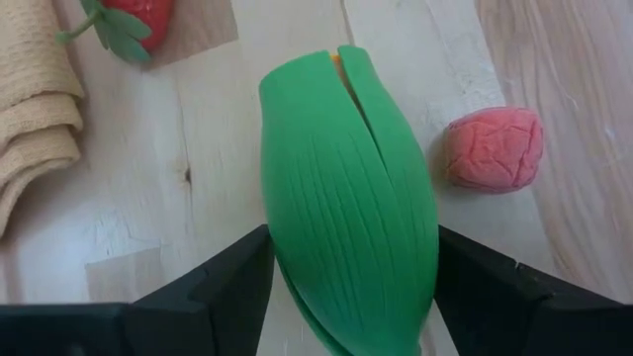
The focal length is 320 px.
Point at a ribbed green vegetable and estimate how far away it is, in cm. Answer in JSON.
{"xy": [346, 181], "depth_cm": 7.5}
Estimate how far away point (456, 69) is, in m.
0.112
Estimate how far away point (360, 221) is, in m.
0.074
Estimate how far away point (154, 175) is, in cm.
13.4
